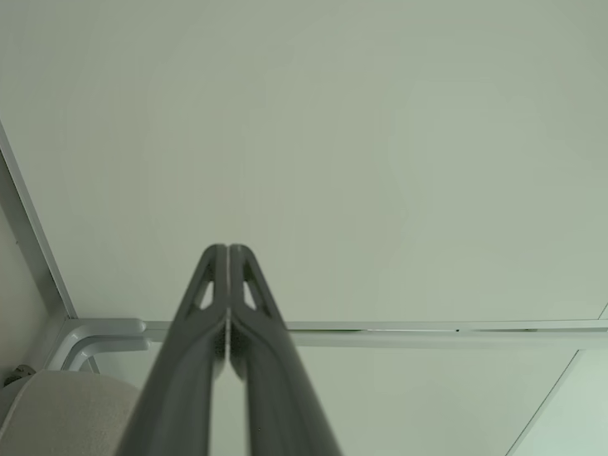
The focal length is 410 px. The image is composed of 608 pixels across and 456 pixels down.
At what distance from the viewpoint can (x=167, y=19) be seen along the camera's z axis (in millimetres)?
530

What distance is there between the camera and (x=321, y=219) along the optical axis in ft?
2.379

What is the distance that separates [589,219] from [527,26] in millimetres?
337

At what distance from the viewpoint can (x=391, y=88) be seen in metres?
0.601

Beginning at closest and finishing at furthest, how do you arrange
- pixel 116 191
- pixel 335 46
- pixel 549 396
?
pixel 335 46 < pixel 116 191 < pixel 549 396

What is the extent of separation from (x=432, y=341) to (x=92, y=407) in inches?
25.67

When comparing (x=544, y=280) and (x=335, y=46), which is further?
(x=544, y=280)

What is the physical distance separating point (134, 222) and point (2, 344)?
347 millimetres

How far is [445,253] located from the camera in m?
0.762

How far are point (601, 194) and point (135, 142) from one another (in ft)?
2.377

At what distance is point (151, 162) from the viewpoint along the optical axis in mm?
639

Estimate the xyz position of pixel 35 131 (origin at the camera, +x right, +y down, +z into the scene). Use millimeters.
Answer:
(-432, -160, 585)

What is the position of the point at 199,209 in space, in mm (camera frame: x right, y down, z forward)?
(-182, -34, 697)

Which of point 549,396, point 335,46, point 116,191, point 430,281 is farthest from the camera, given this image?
point 549,396

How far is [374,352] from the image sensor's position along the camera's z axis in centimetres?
88.0

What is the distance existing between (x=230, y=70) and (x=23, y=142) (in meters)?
0.364

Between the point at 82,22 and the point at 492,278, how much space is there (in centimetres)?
79.1

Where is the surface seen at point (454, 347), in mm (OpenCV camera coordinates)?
(294, 240, 880)

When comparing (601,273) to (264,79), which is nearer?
(264,79)

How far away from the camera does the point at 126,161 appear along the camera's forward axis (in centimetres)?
63.2

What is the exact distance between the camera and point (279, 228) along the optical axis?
0.732 m

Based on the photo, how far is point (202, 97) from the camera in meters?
0.593

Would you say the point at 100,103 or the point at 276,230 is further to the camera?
the point at 276,230
